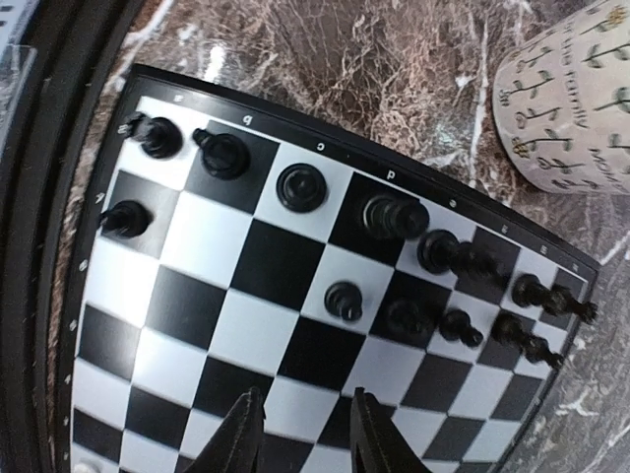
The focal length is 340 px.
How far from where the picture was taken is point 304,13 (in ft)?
0.465

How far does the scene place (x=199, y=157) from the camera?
12.9cm

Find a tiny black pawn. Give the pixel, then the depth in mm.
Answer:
(344, 301), 136 mm

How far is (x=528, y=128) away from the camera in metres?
0.125

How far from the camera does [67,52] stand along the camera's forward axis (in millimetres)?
131

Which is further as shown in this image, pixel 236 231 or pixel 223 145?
pixel 236 231

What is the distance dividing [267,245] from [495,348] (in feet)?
0.416

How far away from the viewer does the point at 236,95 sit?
129 mm

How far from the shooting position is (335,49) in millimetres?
145

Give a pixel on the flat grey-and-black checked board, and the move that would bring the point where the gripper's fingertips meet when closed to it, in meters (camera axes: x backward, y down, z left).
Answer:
[215, 240], offset (-0.040, -0.050, 0.037)

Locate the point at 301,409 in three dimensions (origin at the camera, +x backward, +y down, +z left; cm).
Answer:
(-14.3, 8.0, 0.2)

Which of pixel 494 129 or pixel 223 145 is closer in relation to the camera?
pixel 223 145

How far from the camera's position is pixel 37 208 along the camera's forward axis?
14.0 cm

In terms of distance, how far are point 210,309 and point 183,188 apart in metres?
0.051

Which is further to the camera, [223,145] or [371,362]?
[371,362]

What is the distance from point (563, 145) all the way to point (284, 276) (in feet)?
0.430

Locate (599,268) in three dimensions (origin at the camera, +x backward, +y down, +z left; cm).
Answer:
(-15.3, 1.9, -18.2)

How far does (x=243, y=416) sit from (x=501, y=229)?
137mm

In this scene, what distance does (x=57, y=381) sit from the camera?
0.134 meters
